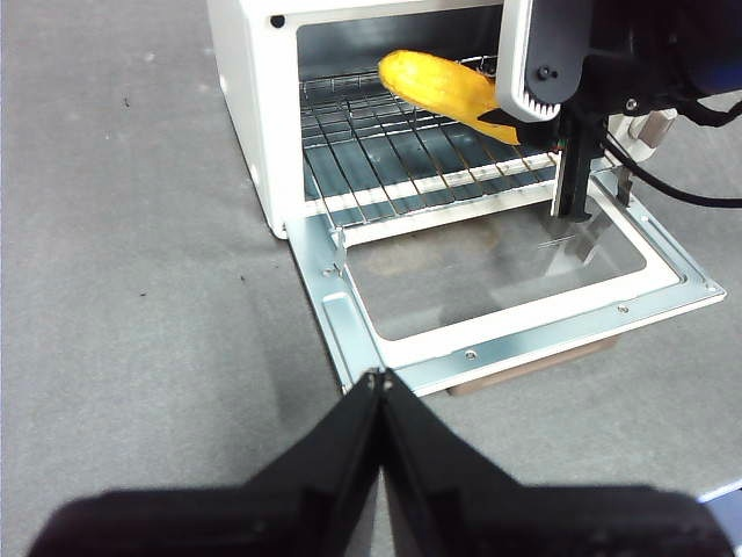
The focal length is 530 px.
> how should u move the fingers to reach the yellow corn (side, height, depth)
3.3 centimetres right, 7.0 centimetres up and 24.6 centimetres forward from the fingertips.
